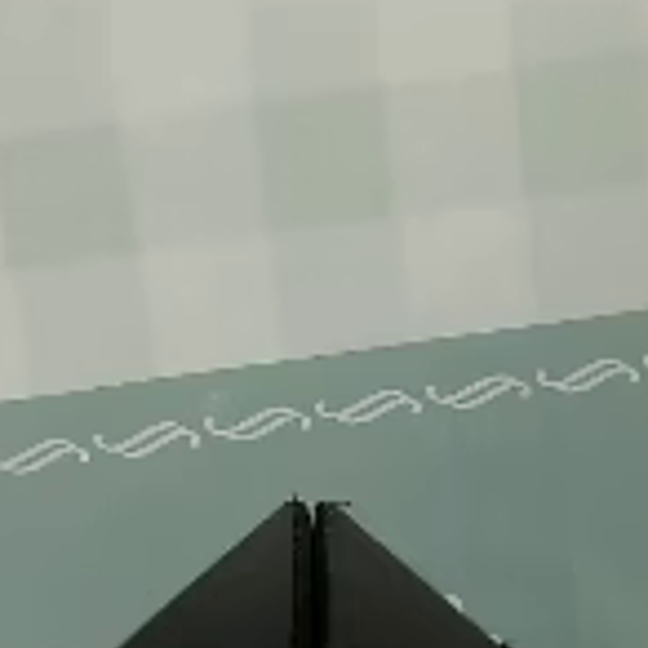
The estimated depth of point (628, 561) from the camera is 13.5 inches.
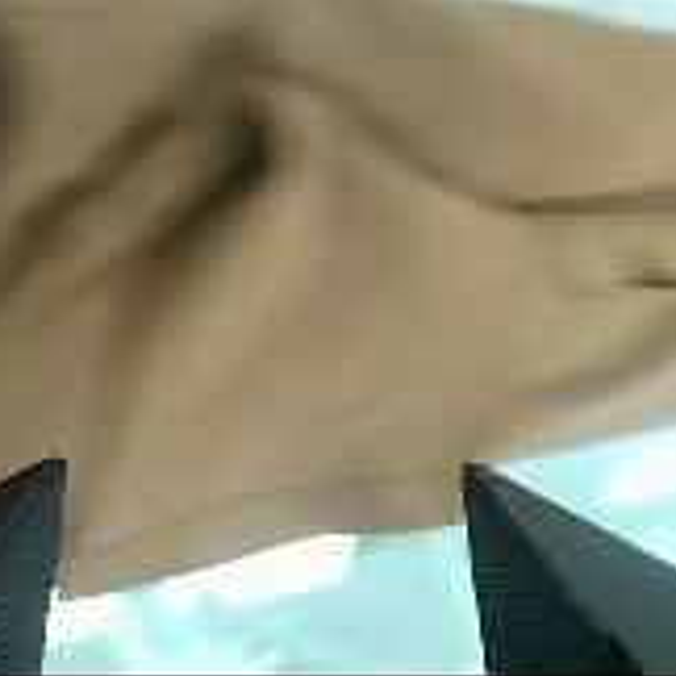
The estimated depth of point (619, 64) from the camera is 15.2 inches.
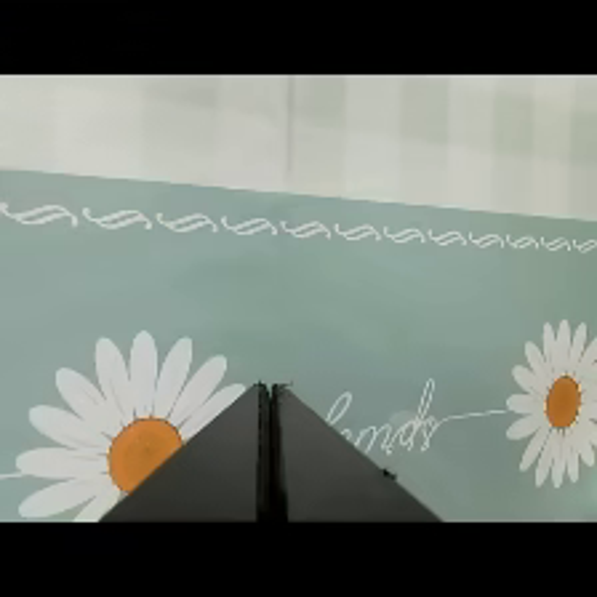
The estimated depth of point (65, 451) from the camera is 11.3 inches.
